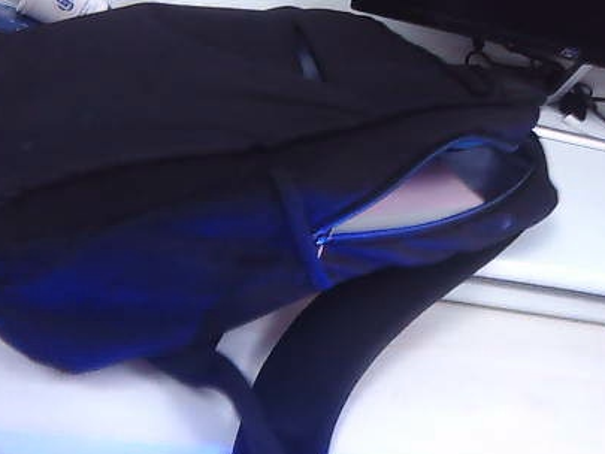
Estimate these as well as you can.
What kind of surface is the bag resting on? A white tabletop
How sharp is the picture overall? Soft and slightly blurry
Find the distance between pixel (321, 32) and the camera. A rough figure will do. About 0.58m
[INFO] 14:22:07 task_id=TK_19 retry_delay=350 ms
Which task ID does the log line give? The task ID in the log line is TK_19.
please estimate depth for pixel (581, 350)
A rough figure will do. About 0.55m
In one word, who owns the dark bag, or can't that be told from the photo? Unknown
